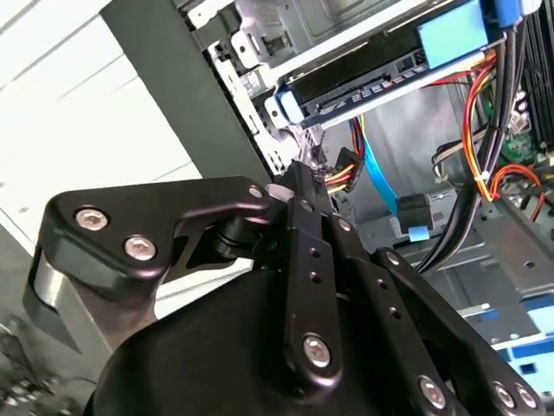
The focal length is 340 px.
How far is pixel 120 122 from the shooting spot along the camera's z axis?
0.38m

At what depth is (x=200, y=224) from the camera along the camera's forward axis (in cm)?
9.6

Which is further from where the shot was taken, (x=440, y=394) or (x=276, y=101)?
(x=276, y=101)

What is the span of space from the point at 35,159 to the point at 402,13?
0.44 m

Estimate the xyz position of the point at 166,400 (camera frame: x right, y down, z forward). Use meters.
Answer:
(-0.017, 0.030, 0.052)

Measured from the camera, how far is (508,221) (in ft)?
0.90

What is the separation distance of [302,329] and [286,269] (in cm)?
1.9

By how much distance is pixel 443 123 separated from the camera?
1.075 ft

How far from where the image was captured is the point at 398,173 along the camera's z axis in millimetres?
356

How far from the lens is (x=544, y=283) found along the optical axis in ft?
0.70

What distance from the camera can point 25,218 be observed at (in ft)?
1.52

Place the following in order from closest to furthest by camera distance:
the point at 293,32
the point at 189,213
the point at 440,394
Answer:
the point at 440,394, the point at 189,213, the point at 293,32

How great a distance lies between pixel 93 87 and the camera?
36.2 cm

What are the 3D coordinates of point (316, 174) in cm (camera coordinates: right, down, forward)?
(1.9, -1.4, 15.9)

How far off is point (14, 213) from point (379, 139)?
480 mm

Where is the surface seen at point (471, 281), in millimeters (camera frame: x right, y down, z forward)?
(140, 54, 243)

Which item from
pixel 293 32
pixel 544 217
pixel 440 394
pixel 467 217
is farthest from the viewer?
pixel 544 217

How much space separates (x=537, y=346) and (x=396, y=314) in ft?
0.67

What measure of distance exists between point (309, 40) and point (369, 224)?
7.55 inches

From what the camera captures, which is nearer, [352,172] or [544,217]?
[352,172]

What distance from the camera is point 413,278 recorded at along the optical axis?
0.11 m

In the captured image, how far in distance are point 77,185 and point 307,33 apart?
32.8 cm
